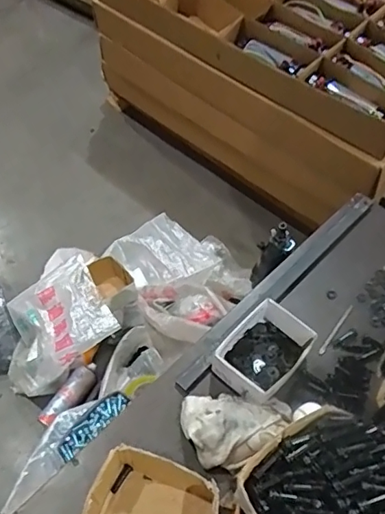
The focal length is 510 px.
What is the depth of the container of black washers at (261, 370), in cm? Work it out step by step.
Edge pixels: (292, 314), (230, 388)
Actual size: about 13.2 cm
Apparent size = sqrt((292 - 230)^2 + (388 - 314)^2) = 97 px
Depth = focal length * actual size / apparent size = 510 * 13.2 / 97 = 69.4 cm
